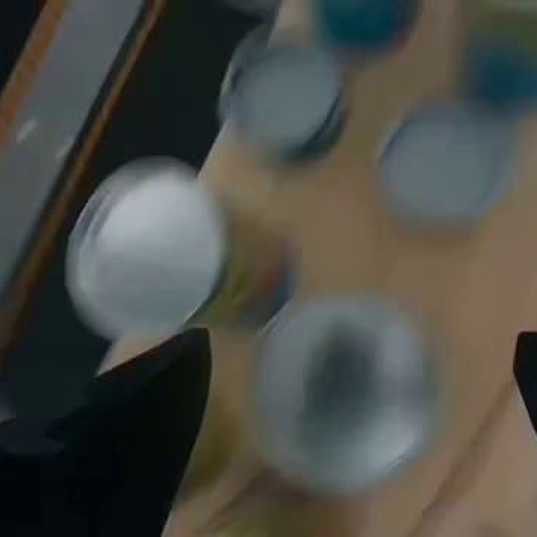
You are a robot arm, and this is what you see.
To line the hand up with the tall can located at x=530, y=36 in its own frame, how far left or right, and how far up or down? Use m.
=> The sideways and vertical offset from the gripper's axis to the tall can located at x=530, y=36 is 0.072 meters to the right and 0.080 meters up.
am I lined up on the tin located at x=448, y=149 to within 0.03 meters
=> nope
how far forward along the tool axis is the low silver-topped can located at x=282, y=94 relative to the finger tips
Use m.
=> Close to 0.175 meters.
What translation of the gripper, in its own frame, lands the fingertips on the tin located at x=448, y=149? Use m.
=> In the end effector's own frame, reaching the tin located at x=448, y=149 takes a move of 0.045 meters to the right, 0.032 meters up and 0.137 meters forward.
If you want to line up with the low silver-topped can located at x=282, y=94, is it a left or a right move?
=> For the low silver-topped can located at x=282, y=94, it's left.
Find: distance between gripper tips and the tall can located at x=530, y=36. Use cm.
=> Around 16.3 centimeters to the tall can located at x=530, y=36.
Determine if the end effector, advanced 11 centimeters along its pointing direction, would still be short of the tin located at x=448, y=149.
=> yep
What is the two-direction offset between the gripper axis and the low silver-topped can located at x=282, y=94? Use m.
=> The alignment correction needed for the low silver-topped can located at x=282, y=94 in gripper coordinates is 0.036 meters to the left and 0.057 meters up.
